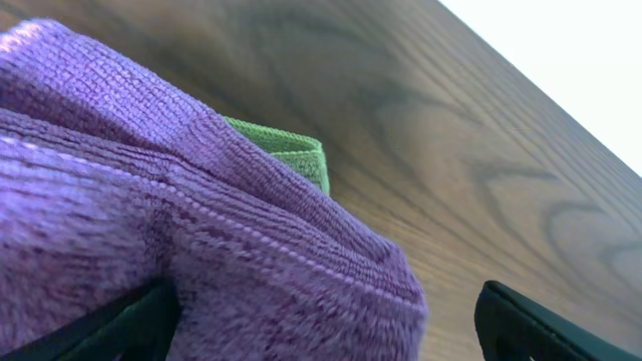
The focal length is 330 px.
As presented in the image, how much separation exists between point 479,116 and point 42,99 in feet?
0.848

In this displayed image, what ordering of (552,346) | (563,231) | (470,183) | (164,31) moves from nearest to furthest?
(552,346) < (164,31) < (470,183) < (563,231)

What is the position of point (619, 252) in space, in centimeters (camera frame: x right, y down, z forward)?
(31.2, 7.5, 34.0)

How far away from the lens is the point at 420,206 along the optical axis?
0.222m

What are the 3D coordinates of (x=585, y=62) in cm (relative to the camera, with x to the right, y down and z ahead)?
(23.9, -10.8, 29.4)

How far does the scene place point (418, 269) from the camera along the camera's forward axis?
22.0 centimetres

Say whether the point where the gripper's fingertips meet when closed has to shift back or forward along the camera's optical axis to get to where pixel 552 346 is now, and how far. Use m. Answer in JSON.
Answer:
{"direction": "back", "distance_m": 0.031}

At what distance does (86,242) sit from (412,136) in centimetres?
18.8

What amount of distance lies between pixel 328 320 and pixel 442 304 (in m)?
0.159

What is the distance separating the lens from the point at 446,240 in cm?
23.2

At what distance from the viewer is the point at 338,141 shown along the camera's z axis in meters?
0.196

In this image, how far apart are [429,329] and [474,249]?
2.71 inches

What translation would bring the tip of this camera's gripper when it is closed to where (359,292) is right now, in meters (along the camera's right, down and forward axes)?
(0.012, 0.001, 0.005)

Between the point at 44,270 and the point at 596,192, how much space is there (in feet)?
1.387

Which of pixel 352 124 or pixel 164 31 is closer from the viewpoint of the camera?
pixel 164 31

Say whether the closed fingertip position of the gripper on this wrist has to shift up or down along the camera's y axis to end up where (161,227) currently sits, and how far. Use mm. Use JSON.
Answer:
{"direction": "up", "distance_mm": 20}

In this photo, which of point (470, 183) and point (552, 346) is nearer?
point (552, 346)

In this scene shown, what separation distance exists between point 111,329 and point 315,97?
5.95 inches

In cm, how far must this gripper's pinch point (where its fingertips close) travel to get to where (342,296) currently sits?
0.8

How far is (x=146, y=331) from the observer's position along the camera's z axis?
81 millimetres

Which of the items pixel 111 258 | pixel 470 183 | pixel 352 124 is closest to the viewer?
pixel 111 258

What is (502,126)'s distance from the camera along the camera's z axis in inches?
10.33

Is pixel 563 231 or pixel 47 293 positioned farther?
pixel 563 231

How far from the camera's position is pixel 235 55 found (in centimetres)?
17.0

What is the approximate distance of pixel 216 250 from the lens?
9.5 cm

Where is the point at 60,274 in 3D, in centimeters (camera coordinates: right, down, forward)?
(-7.5, 2.7, 9.2)

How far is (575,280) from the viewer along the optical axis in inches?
11.88
